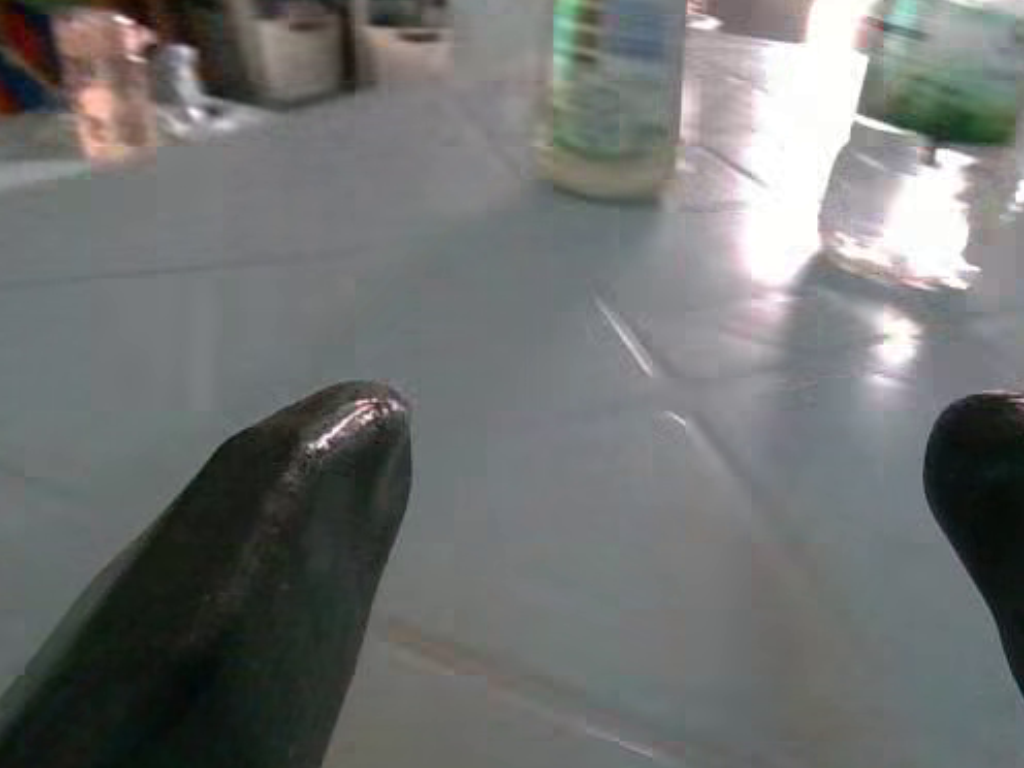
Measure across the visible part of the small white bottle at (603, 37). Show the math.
Physical span ≈ 5.3 cm
Opposite edges: (551, 33), (681, 43)
Span in the image = sqrt((681 - 551)^2 + (43 - 33)^2) = 130 px
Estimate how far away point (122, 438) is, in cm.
17.2
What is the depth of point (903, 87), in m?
0.278
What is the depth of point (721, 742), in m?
0.129
